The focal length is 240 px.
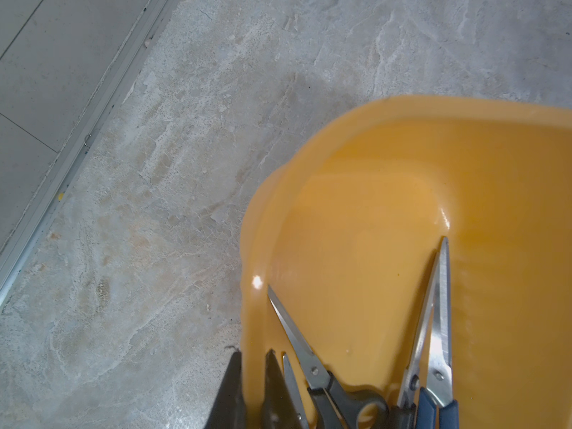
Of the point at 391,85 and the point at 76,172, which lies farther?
the point at 391,85

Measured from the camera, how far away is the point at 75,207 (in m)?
0.204

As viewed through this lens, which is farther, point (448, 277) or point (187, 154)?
point (187, 154)

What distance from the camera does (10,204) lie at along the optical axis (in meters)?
0.225

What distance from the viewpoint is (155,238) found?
0.676ft

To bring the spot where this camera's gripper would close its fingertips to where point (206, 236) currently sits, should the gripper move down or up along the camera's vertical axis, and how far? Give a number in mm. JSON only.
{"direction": "up", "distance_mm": 34}

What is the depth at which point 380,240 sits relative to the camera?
0.499 feet

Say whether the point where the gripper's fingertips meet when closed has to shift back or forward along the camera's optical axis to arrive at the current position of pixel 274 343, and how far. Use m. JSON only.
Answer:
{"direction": "forward", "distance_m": 0.038}

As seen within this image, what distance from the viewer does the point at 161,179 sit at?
0.221 m

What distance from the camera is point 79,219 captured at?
20.2 cm

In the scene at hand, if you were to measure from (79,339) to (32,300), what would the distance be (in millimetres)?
55

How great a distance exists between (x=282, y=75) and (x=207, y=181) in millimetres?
137

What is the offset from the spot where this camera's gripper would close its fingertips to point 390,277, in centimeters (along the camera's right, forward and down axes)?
(7.5, 6.3, -1.7)

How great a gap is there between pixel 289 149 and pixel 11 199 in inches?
11.88

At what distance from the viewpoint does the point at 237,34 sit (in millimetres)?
274

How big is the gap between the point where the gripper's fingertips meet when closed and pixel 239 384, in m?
0.023

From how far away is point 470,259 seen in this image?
161 mm

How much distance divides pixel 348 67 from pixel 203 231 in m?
0.227

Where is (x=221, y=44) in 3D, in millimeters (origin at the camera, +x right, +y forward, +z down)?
(-74, 269, -179)

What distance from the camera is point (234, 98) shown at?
253mm

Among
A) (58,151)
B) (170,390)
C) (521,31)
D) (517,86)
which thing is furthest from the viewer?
(521,31)

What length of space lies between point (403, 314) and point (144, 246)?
209 mm

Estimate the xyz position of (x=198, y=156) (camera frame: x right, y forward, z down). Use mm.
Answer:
(-88, 231, -53)

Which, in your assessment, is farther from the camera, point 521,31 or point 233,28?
point 521,31

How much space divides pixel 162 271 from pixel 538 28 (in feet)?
1.560

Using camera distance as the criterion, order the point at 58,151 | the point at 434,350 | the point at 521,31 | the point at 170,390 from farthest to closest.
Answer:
the point at 521,31
the point at 58,151
the point at 170,390
the point at 434,350

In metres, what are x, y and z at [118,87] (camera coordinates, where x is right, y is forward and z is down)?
(-0.185, 0.247, -0.131)
